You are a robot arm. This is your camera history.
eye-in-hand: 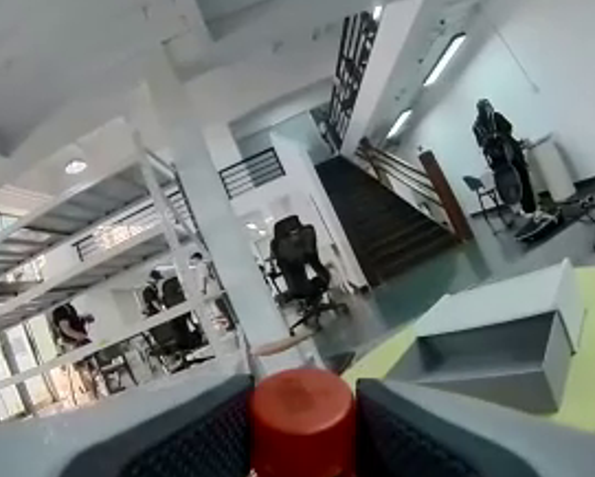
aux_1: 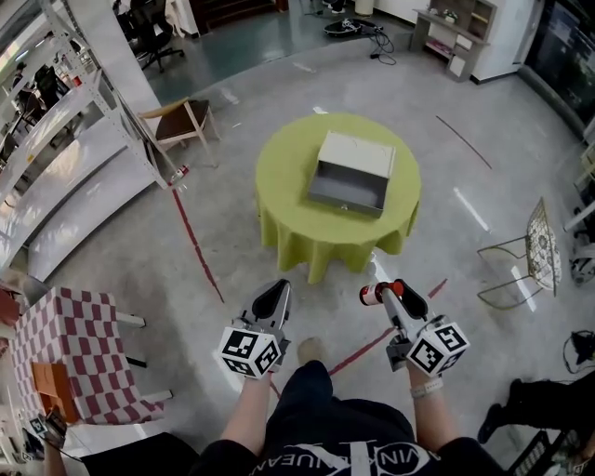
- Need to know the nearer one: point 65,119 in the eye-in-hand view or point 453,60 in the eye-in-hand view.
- point 65,119 in the eye-in-hand view
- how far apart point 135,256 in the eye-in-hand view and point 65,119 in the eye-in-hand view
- 142 cm
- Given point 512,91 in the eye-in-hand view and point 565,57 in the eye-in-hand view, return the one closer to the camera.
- point 565,57 in the eye-in-hand view
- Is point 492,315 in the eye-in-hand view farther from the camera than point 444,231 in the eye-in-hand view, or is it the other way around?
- point 444,231 in the eye-in-hand view
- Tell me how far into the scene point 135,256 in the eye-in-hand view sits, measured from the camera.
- 199 cm
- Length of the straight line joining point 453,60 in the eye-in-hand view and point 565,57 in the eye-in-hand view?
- 195 cm
